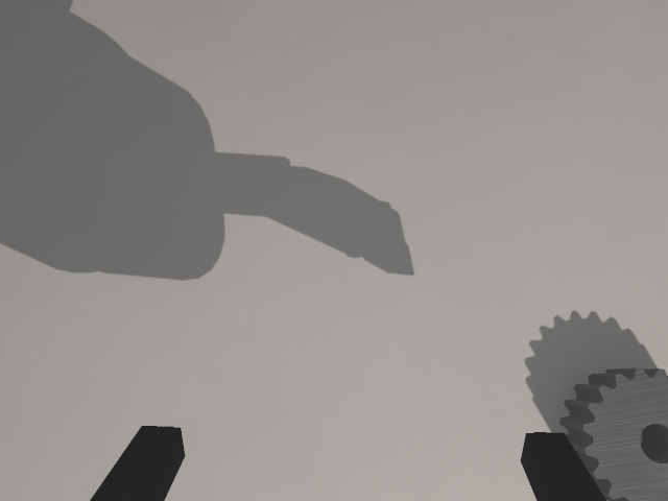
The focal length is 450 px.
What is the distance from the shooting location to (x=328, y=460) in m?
0.173

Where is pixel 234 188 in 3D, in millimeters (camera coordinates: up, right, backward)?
(28, -45, -210)

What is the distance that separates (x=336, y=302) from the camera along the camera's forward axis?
0.189 meters

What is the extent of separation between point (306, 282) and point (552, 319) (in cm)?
10.2

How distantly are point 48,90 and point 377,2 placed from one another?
0.174 metres

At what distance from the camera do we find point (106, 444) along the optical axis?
0.612 ft

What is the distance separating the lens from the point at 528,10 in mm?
215

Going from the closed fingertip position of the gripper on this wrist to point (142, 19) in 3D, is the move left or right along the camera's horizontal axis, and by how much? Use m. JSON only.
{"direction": "left", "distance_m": 0.106}

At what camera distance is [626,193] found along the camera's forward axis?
0.604 ft

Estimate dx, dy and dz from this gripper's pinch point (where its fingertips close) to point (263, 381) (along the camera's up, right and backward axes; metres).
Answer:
(-0.006, -0.033, -0.074)

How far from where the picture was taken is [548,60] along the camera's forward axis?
8.11 inches

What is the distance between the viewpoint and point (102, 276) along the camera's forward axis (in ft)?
0.679

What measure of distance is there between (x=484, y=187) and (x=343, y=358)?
0.096 m

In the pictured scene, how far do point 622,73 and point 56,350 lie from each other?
28.1 cm

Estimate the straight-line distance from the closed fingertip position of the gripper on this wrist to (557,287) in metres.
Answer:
0.114

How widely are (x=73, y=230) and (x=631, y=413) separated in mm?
238

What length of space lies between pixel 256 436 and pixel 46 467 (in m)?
0.085

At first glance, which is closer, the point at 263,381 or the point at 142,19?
the point at 263,381

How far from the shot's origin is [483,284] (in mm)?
182

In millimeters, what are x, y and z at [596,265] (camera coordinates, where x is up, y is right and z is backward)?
(-6, 108, -178)

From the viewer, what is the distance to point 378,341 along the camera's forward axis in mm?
182

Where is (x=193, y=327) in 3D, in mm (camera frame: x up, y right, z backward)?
(-33, -59, -195)
